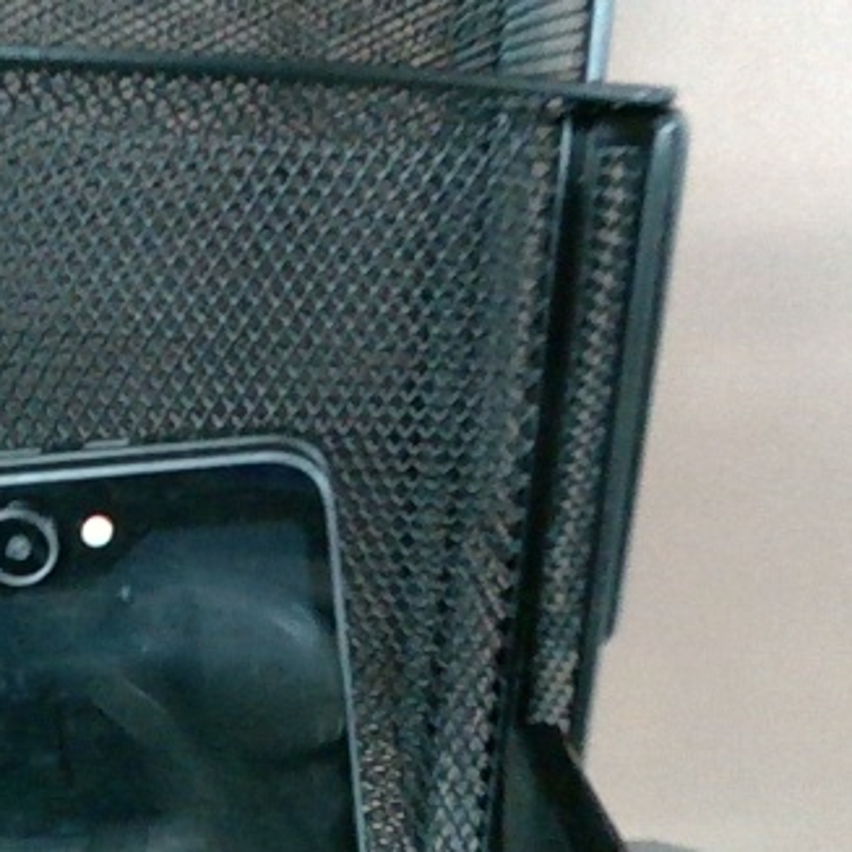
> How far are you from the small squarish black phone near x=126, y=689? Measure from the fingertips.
around 18 millimetres
